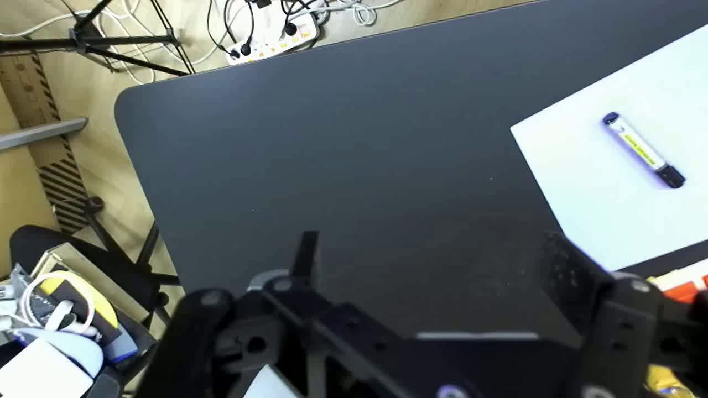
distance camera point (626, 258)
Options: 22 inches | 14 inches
22 inches
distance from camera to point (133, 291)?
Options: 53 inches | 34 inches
53 inches
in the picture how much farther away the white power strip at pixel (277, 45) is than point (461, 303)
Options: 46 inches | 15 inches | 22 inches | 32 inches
32 inches
